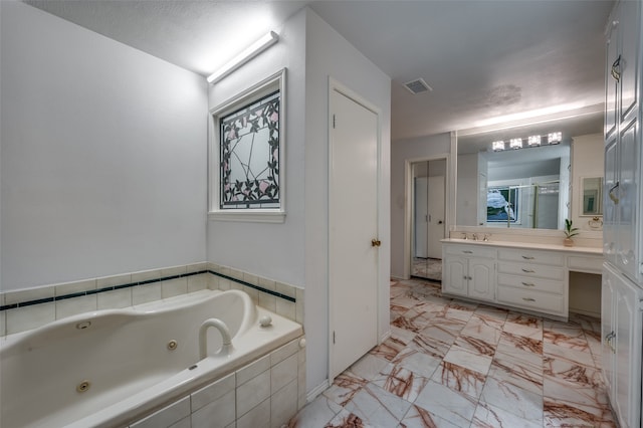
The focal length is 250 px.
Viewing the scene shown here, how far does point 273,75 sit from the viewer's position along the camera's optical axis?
1.70 metres

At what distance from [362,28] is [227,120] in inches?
52.8

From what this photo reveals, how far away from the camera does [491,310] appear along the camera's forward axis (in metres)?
3.04

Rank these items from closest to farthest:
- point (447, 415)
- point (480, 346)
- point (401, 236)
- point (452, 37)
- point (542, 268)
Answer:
point (447, 415)
point (452, 37)
point (480, 346)
point (542, 268)
point (401, 236)

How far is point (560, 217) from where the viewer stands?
295 cm

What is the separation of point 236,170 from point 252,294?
3.49 ft

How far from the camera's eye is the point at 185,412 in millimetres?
1066

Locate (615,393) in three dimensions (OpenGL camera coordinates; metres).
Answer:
(1.60, -0.98, -1.35)

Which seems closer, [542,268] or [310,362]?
[310,362]

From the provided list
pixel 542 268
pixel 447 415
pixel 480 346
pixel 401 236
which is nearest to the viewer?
pixel 447 415

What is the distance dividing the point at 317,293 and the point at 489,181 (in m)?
3.04

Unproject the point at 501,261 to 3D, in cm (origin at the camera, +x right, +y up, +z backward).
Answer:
(218, -58, -301)

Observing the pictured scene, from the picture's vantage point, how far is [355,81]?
196 centimetres

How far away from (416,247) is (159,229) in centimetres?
390

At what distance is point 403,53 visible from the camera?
6.50ft

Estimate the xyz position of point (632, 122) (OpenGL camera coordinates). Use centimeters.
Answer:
(138, 41, -110)

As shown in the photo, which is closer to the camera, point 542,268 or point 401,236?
point 542,268

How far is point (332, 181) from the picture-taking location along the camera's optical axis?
1.73m

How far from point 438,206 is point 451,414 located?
320cm

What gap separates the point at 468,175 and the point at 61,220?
437 centimetres

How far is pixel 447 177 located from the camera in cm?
377

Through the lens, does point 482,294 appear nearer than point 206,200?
No

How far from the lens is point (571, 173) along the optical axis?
2.84 meters
